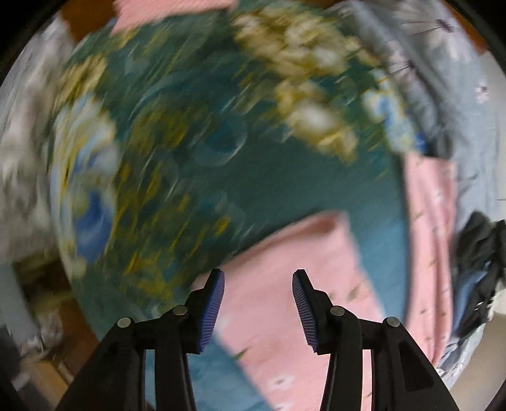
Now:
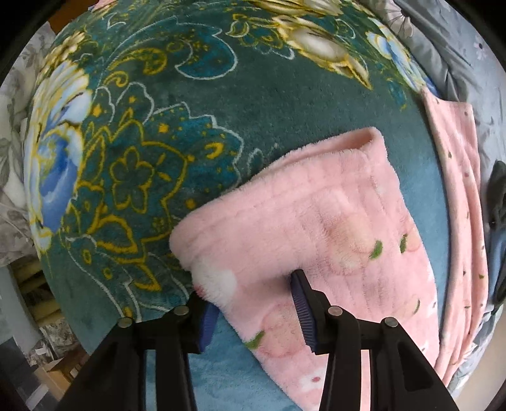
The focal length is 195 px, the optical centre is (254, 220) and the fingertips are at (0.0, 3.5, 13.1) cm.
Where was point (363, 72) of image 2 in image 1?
[349, 143]
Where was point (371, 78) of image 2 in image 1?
[356, 149]
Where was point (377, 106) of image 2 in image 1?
[354, 180]
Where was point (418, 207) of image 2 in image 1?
[376, 262]
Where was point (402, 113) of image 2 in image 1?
[377, 183]
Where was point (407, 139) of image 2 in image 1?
[376, 207]
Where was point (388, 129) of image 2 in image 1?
[360, 201]
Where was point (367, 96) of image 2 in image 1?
[346, 172]
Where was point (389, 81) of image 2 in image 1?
[371, 151]
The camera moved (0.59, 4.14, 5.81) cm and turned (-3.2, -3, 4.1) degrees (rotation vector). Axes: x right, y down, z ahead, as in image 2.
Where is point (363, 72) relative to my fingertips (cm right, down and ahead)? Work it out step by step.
Same point in image 1: (349, 143)
Lens distortion: too large to triangulate
Depth ≈ 13.6 cm
Right of the camera ≈ 11.4 cm
Down from the camera ≈ -15.6 cm
Offset = (right, down, depth) - fingertips = (11.4, -15.6, 13.6) - (0.0, 3.5, 13.1) = (11.4, -19.1, 0.5) cm
Would closing now pinch that exact spot? no
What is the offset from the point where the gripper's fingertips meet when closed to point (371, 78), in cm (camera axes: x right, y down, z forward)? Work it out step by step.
Same point in image 1: (356, 149)
Lens distortion: too large to triangulate
Depth ≈ 13.8 cm
Right of the camera ≈ 12.5 cm
Down from the camera ≈ -15.1 cm
Offset = (right, down, depth) - fingertips = (12.5, -15.1, 13.8) - (0.0, 3.5, 13.1) = (12.5, -18.6, 0.7) cm
Would closing now pinch that exact spot? no
